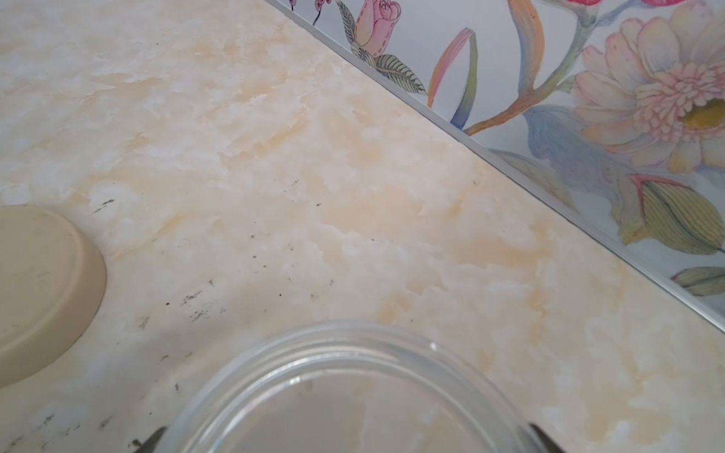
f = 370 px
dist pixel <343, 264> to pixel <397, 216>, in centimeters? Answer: 5 cm
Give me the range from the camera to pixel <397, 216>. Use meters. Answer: 0.25 m
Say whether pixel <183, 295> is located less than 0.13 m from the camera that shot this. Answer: no
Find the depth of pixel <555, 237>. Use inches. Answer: 10 in
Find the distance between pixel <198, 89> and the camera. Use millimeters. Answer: 289 mm
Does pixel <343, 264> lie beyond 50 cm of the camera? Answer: no
